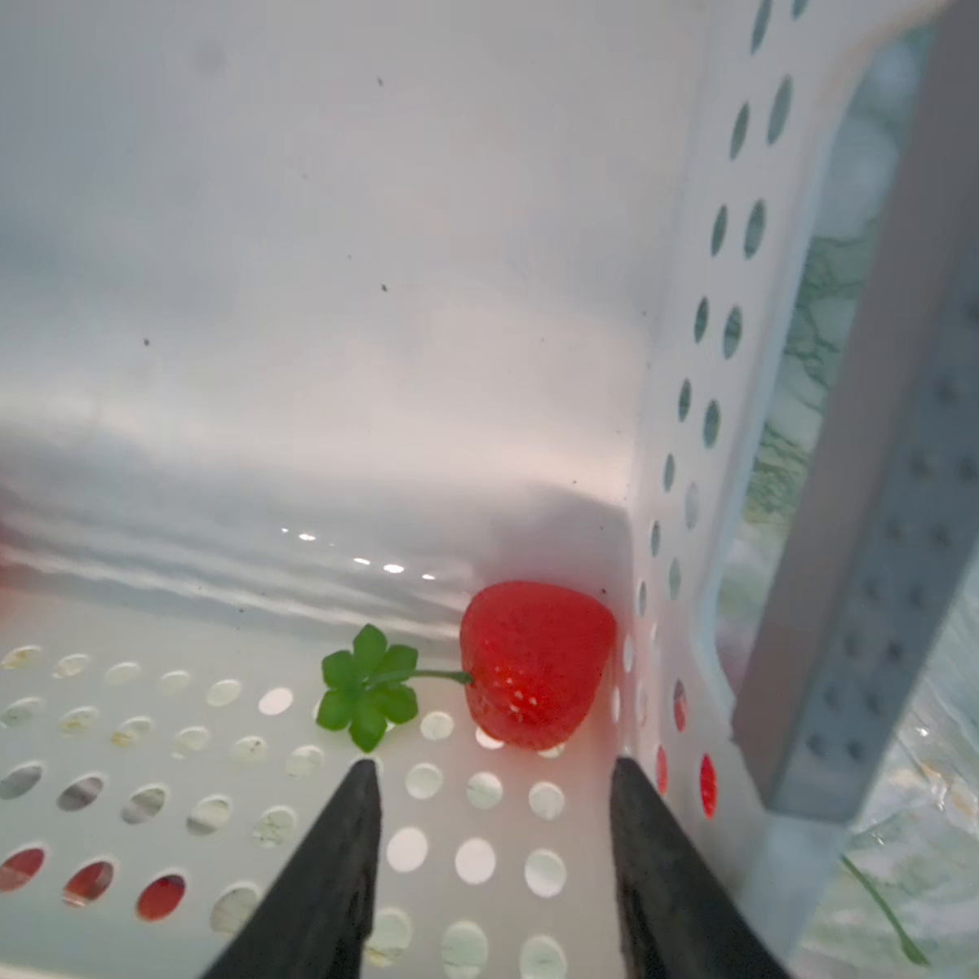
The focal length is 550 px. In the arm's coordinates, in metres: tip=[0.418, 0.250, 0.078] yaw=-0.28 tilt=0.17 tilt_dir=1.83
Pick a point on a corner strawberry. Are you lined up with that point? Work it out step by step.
Corner strawberry: pixel (541, 660)
Spot straight below the gripper: (489, 637)
Error right in the image ≈ 0.013 m
Error up in the image ≈ -0.003 m
Image right, in the arm's axes = (cos(yaw), sin(yaw)) = (cos(-0.28), sin(-0.28)) = (0.961, -0.276)
Image up, in the arm's axes = (-sin(yaw), cos(yaw)) = (0.276, 0.961)
Move = error right × image right + error up × image up = 0.013 × (0.961, -0.276) + (-0.003) × (0.276, 0.961) = (0.012, -0.006) m
Goal = tip + move = (0.418, 0.250) + (0.012, -0.006) = (0.430, 0.244) m
Distance to move = √(0.012² + (-0.006)²) = 0.013 m
Lined up (within 0.02 m)? 0.013 < 0.02, so yes
